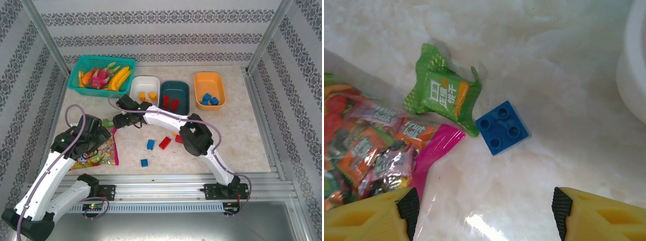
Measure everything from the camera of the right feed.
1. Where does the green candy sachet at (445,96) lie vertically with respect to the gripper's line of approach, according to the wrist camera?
Go 0.8 inches up.
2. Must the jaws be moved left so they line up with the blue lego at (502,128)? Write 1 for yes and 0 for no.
0
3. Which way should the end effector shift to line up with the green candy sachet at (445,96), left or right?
I'm going with left.
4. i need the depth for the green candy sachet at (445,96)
Approximately 6.6 inches.
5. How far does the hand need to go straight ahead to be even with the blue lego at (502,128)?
Something like 2.5 inches.
